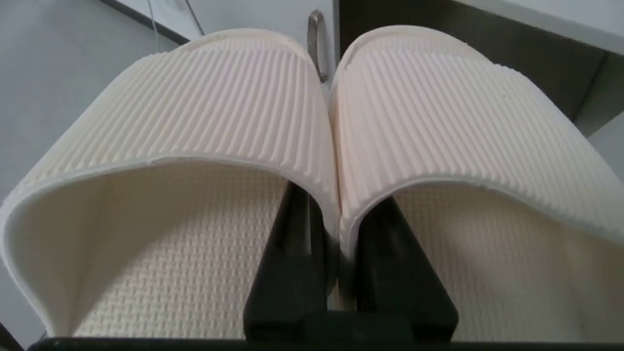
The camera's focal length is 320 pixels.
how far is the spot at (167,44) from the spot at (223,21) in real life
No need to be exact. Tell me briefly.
Just about 40 centimeters.
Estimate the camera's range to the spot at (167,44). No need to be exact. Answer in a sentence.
The camera is 107 centimeters from the spot at (167,44).
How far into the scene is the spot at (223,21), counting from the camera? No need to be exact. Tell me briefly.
About 78 centimeters from the camera.
